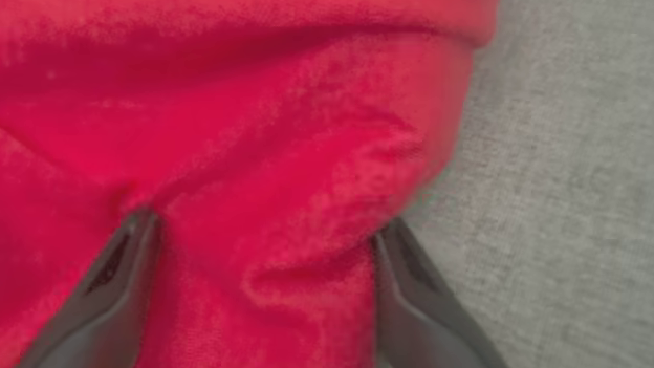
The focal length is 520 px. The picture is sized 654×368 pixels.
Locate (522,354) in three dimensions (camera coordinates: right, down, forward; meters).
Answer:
(0.031, 0.028, 0.089)

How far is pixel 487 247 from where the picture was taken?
9.8 cm

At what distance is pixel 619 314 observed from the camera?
8.9 centimetres

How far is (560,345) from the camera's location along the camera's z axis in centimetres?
8.8

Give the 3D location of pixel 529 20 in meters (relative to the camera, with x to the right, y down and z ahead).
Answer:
(0.043, -0.036, 0.119)

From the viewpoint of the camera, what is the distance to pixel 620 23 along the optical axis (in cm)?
11.3

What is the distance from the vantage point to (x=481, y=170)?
10.5cm

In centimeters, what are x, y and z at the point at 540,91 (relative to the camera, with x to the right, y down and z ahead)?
(4.2, -1.9, 11.0)

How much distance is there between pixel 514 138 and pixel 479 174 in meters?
0.010

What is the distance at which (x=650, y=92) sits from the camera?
105mm

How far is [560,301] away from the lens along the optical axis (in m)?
0.091

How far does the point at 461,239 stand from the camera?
0.099 meters

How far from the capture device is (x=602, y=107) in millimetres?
105
